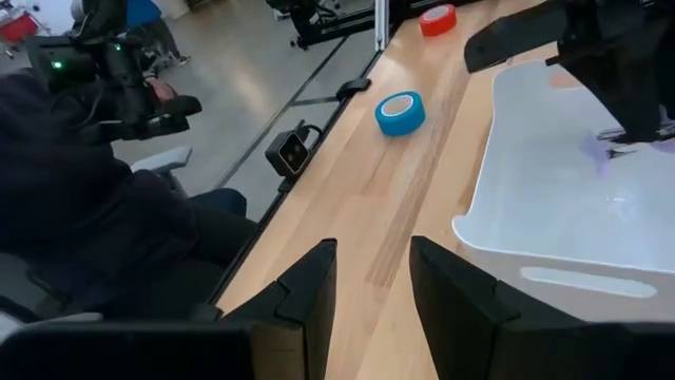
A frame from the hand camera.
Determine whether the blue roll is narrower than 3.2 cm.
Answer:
No
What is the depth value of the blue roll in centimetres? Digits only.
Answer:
44
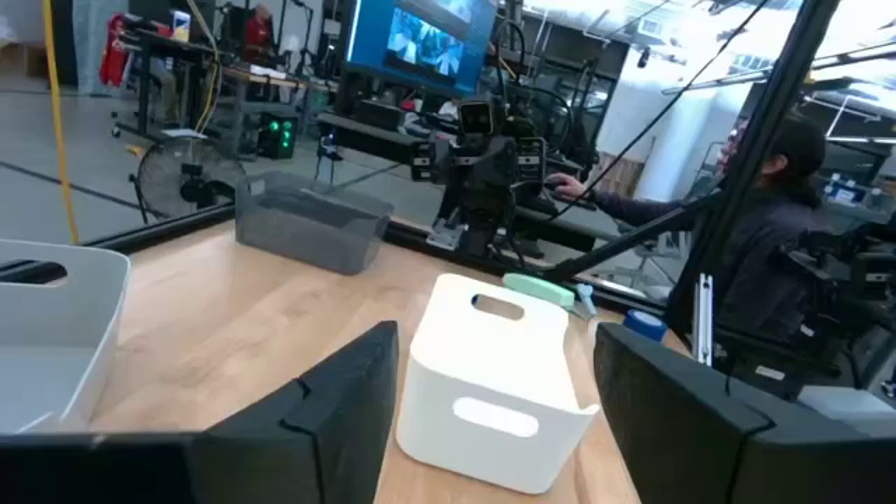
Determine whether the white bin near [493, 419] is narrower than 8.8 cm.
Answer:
No
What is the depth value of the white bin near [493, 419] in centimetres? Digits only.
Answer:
32
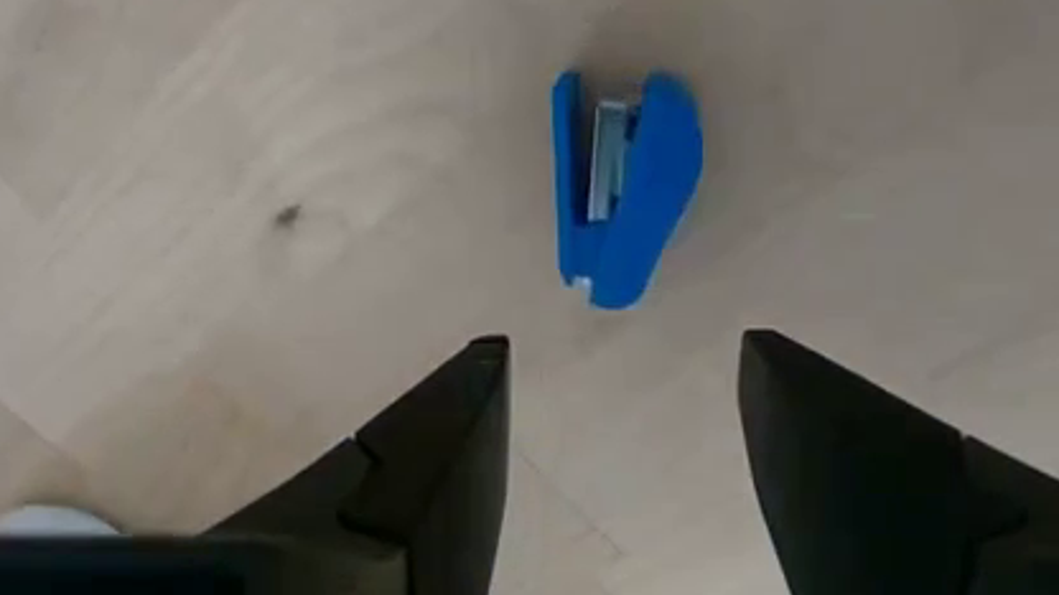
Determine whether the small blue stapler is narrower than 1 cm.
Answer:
No
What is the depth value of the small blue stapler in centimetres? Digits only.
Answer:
13
